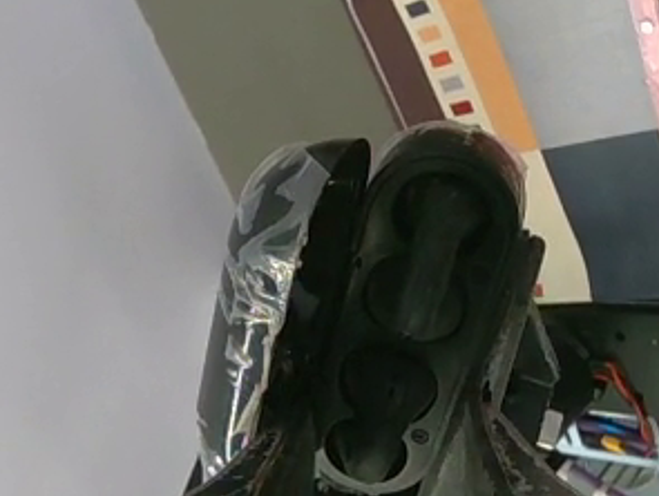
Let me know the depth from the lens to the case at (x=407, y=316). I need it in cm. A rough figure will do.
The case at (x=407, y=316) sits about 14 cm away.
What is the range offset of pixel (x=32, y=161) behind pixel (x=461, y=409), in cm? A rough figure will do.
It's 48 cm farther away.
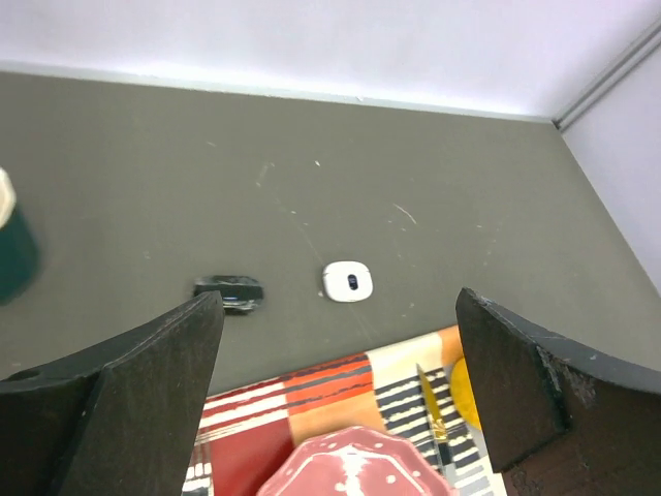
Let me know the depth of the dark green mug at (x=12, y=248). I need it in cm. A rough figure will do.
The dark green mug at (x=12, y=248) sits about 29 cm away.
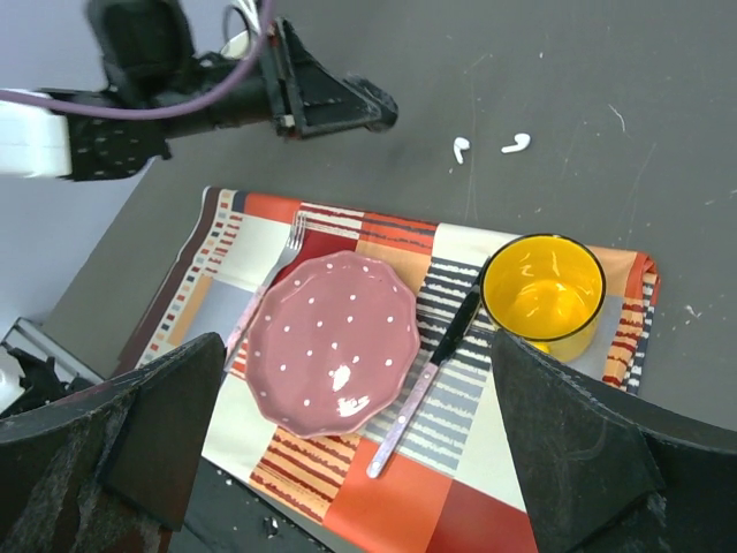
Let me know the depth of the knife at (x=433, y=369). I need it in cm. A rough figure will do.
The knife at (x=433, y=369) sits about 42 cm away.
